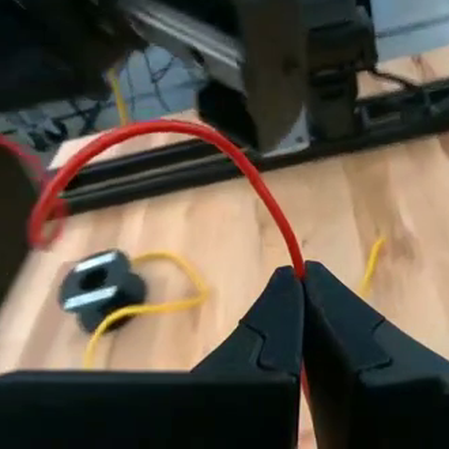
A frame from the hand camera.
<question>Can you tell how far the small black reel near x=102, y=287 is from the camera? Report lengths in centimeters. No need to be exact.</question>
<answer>About 37 cm</answer>
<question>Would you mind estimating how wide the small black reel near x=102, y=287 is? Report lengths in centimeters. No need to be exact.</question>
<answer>About 6 cm</answer>
